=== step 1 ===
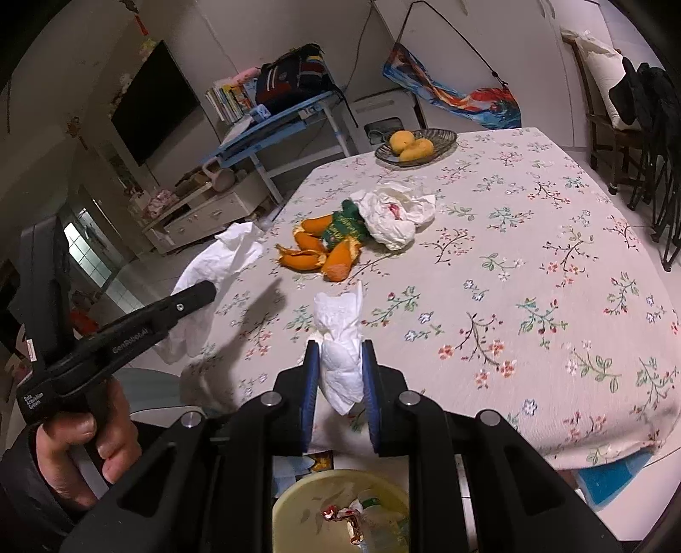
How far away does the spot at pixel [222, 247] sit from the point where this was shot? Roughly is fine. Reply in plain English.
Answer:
20 centimeters, roughly.
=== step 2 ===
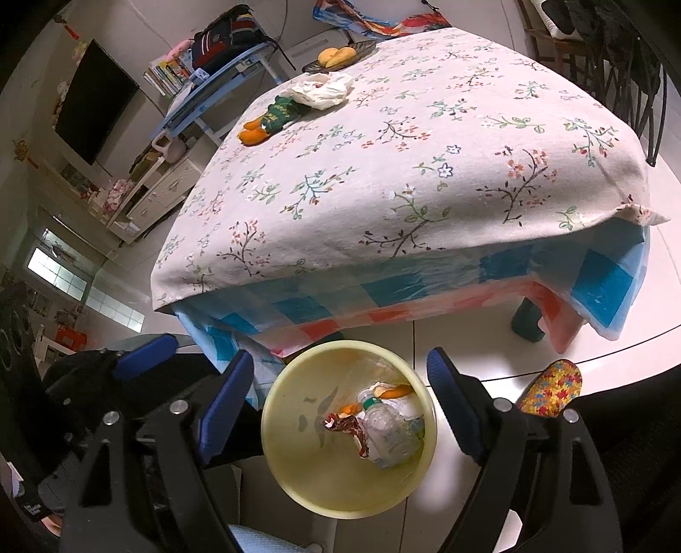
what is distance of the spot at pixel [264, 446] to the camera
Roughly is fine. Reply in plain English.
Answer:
28 centimeters or so.
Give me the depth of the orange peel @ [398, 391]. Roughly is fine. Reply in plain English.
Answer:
It's 44 centimeters away.
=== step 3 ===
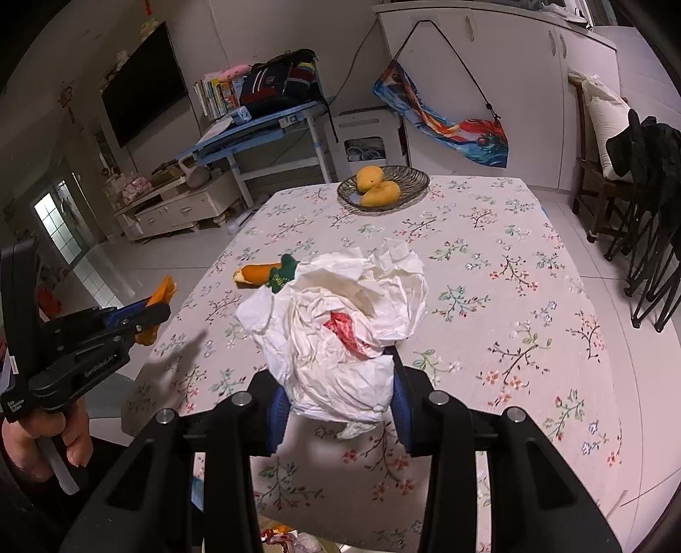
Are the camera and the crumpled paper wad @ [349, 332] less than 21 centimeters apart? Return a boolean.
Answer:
True
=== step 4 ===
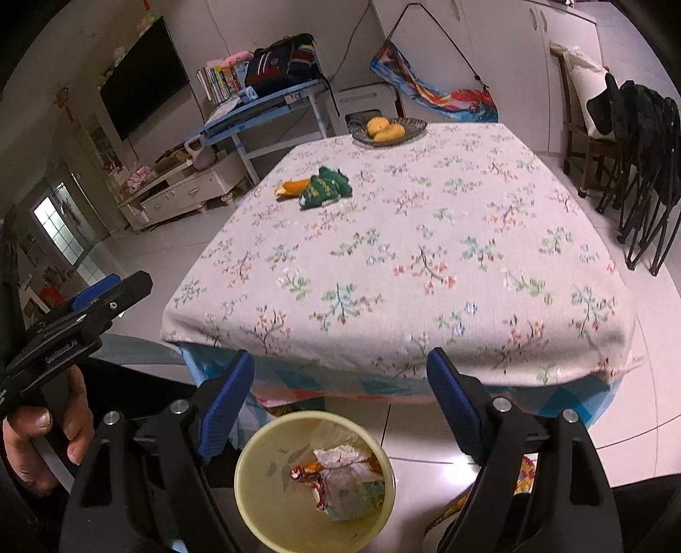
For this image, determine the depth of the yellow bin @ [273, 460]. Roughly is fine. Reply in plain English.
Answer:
Close to 35 centimeters.
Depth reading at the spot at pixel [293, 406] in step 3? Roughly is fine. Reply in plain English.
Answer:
About 9 centimeters from the camera.
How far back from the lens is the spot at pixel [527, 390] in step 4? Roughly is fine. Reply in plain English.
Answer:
I'd estimate 22 centimeters.
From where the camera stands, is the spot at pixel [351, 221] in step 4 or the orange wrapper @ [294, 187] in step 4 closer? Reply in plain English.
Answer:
The spot at pixel [351, 221] in step 4, I think.
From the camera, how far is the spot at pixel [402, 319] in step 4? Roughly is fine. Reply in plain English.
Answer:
Its depth is about 18 centimeters.
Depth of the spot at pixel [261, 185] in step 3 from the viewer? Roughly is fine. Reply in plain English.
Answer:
166 centimeters.
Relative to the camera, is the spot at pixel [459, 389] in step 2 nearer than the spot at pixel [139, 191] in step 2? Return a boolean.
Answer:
True
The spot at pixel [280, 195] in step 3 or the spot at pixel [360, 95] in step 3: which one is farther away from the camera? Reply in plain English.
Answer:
Probably the spot at pixel [360, 95] in step 3.
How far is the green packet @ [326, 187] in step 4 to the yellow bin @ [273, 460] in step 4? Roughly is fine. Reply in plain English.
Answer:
roughly 42 centimeters
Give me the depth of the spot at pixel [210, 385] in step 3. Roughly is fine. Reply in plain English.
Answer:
I'd say 22 centimeters.
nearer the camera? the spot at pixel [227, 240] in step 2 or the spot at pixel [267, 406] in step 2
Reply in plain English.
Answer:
It looks like the spot at pixel [227, 240] in step 2 is nearer.
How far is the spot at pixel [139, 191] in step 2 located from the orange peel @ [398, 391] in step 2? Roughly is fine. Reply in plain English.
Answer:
Close to 239 centimeters.
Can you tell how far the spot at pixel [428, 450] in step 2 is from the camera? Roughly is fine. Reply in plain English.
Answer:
Around 21 centimeters.
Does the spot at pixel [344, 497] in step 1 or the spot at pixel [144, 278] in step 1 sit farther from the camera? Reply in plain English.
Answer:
The more distant is the spot at pixel [144, 278] in step 1.
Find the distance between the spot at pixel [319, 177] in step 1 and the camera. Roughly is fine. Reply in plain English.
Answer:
About 50 centimeters from the camera.
